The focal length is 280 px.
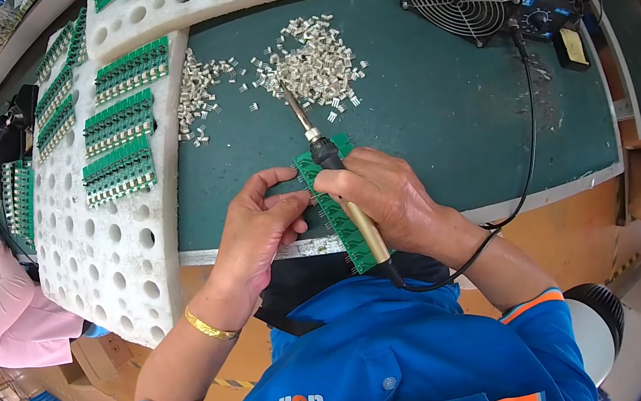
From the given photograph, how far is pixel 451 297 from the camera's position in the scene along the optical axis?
429 millimetres

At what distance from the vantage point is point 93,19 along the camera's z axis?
0.744ft

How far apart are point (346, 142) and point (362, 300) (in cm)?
22.5

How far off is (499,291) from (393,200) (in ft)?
0.63

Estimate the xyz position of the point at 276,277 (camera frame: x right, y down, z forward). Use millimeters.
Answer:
(-77, 141, 485)

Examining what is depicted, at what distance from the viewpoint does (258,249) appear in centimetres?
22.2

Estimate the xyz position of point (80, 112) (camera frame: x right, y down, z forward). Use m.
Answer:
(-0.358, -0.131, 0.285)

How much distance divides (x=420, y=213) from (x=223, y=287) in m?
0.18

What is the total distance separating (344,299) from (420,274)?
6.15 inches

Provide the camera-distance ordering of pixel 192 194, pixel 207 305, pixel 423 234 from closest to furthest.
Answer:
1. pixel 207 305
2. pixel 423 234
3. pixel 192 194

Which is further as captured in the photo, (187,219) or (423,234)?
(187,219)

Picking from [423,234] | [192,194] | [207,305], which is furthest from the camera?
[192,194]

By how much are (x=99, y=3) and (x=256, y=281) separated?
0.43 meters

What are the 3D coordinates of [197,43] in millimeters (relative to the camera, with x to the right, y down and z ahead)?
(-159, -212, 301)

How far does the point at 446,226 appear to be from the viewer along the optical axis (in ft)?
0.80

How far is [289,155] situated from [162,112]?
0.536ft

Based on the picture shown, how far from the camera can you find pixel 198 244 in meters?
0.32

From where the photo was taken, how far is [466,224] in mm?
255

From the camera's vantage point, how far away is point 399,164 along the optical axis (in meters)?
0.23

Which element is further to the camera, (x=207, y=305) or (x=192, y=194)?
(x=192, y=194)

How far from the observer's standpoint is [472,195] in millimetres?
291

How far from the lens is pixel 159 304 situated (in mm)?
292

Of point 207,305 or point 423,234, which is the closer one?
point 207,305
